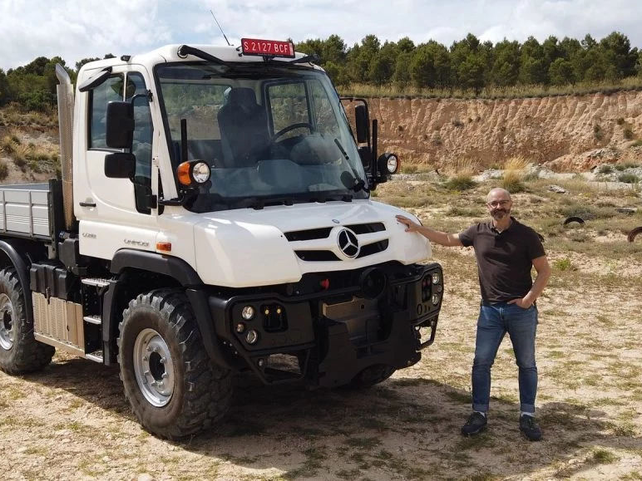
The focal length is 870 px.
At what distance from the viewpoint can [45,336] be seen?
318 inches

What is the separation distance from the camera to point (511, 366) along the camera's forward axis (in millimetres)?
9173

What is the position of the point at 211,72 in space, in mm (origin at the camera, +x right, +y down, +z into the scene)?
(-873, -1342, 6897)

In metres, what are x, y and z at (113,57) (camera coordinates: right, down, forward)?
(-1.73, -1.53, 7.15)

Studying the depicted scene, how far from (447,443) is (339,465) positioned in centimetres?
97

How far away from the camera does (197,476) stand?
591cm

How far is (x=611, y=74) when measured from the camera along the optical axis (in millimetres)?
58240

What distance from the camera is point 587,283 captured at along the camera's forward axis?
46.5ft

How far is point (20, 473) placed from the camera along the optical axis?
5939 mm

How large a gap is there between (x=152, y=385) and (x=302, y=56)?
9.95 ft

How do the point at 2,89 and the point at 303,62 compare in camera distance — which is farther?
the point at 2,89

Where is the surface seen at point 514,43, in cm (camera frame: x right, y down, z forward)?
(1427, -1465, 6629)

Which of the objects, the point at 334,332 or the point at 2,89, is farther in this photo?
the point at 2,89

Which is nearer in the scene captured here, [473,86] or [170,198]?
[170,198]

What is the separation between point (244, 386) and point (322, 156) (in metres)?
2.49

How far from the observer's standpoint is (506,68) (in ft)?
201

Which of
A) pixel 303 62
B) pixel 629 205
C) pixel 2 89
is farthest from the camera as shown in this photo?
pixel 2 89

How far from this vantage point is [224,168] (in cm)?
661

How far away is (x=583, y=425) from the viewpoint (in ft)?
23.3

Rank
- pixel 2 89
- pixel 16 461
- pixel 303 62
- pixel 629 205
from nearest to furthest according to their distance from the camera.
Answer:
1. pixel 16 461
2. pixel 303 62
3. pixel 629 205
4. pixel 2 89

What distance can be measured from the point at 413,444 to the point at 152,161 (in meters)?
2.91

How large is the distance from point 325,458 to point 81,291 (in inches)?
110

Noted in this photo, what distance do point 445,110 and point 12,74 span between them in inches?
1314
